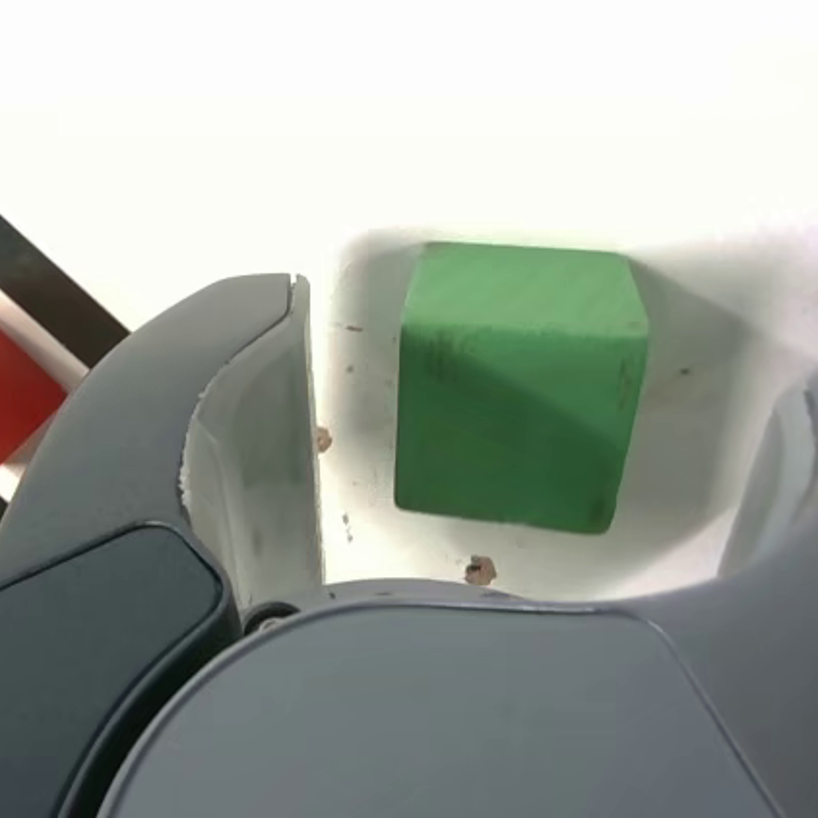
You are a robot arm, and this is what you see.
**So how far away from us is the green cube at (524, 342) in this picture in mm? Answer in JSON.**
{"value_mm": 122}

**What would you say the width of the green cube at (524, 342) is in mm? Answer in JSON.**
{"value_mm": 38}

